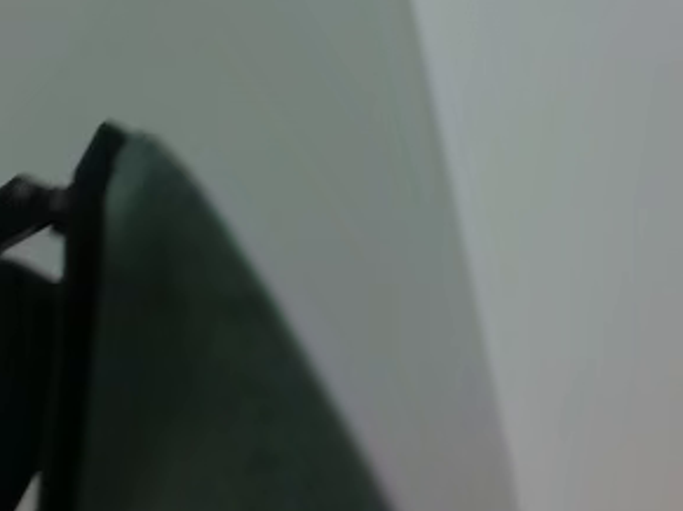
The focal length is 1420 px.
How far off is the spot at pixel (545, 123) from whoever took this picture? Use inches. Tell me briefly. Looks like 33.2 inches.
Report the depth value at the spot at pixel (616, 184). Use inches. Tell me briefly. The spot at pixel (616, 184) sits about 31.3 inches away.
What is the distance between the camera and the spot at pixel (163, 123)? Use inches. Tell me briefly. That's 33.4 inches.
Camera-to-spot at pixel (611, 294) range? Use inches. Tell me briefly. About 31.6 inches from the camera.
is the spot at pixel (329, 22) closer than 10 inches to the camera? nope
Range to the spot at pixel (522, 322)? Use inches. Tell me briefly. Depth: 34.0 inches.
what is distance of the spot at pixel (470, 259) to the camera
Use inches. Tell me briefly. Close to 35.5 inches.
